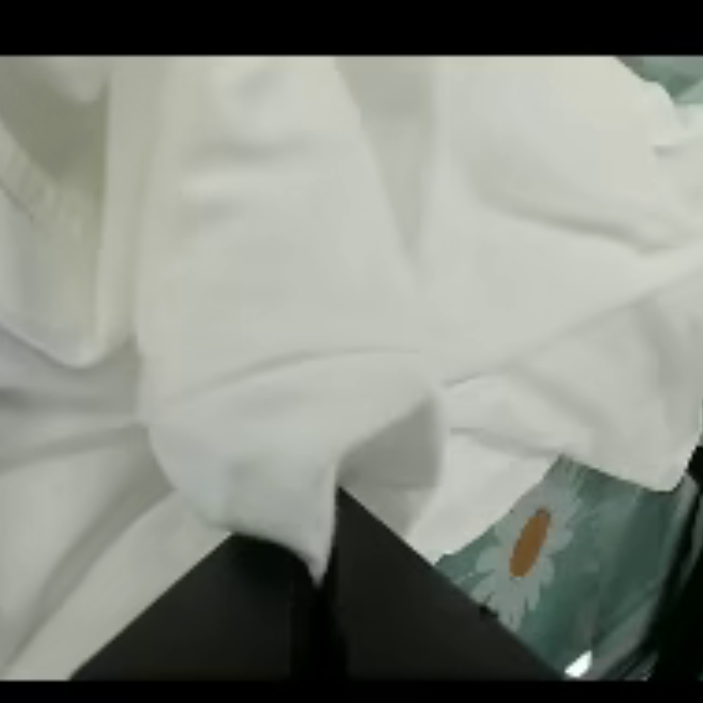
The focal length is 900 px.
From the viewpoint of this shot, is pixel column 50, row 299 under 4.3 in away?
no
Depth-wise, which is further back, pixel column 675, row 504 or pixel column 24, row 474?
pixel column 675, row 504
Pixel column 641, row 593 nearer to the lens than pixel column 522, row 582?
no
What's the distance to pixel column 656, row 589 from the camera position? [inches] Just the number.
28
